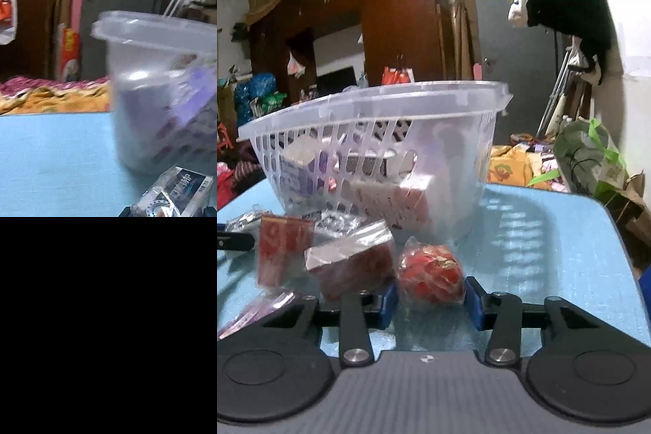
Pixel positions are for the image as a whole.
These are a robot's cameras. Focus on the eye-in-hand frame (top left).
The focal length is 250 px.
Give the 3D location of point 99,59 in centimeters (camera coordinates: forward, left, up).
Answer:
(258.8, 11.0, 51.9)

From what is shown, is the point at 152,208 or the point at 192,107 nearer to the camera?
the point at 152,208

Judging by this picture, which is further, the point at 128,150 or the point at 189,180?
the point at 128,150

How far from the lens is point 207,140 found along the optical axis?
0.648 feet

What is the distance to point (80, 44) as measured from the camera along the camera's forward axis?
2459 millimetres

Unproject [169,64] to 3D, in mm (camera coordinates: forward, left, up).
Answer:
(161, -39, 30)

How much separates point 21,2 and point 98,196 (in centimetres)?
220.0

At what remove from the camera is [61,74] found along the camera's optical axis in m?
2.43

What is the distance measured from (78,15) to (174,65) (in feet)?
8.07

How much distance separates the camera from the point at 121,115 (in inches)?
7.96

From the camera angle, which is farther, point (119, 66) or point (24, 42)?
point (24, 42)

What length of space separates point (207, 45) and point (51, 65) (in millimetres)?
2355

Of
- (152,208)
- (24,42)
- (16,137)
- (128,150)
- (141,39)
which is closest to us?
(152,208)

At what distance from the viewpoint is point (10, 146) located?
0.799ft

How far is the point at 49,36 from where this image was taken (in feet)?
7.37

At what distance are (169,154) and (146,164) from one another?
0.02 meters

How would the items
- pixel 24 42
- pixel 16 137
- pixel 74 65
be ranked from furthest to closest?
pixel 74 65, pixel 24 42, pixel 16 137

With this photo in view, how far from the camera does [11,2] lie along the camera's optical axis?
6.312ft

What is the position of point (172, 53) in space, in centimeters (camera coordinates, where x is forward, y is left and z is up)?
(15.5, -3.9, 3.6)

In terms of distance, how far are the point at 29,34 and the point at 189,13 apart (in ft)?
4.44

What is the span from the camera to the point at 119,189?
0.20 meters

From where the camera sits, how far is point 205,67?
16.0 cm

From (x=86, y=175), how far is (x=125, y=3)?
2515mm
